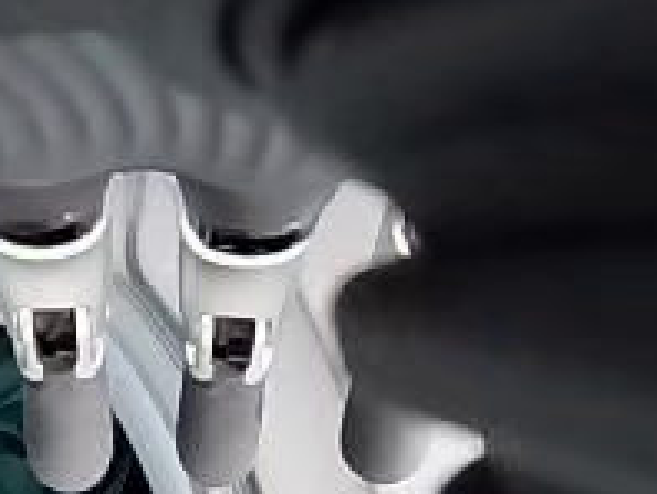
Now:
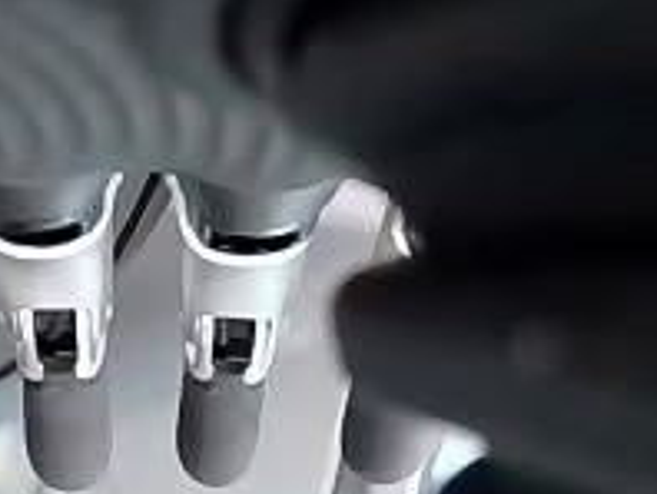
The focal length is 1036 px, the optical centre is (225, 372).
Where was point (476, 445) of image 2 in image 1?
on the gripper
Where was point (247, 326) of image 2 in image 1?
on the gripper
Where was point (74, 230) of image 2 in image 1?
on the gripper
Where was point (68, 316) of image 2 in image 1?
on the gripper
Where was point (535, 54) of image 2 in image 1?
on the gripper
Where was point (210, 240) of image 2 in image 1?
on the gripper
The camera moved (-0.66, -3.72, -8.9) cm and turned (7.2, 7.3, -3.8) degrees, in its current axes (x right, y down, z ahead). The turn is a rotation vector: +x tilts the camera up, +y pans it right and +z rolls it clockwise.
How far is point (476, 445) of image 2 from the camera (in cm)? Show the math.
Same point in image 1: it moves with the camera, so can't triangulate
Estimated depth ≈ 8.3 cm
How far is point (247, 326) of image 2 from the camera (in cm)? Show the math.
Same point in image 1: it moves with the camera, so can't triangulate
Estimated depth ≈ 18.1 cm
